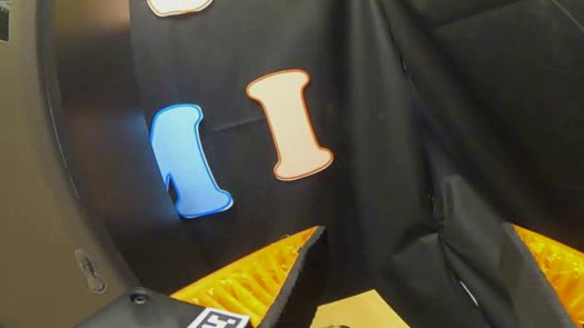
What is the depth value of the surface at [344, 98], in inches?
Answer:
About 38.1 in
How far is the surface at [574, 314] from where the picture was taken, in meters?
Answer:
About 0.068 m
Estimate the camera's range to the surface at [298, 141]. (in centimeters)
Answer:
About 94.7 cm
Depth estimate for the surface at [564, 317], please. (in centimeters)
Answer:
About 6.8 cm
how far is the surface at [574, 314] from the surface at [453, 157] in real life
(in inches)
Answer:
About 34.3 in
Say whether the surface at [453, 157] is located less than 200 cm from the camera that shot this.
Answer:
Yes
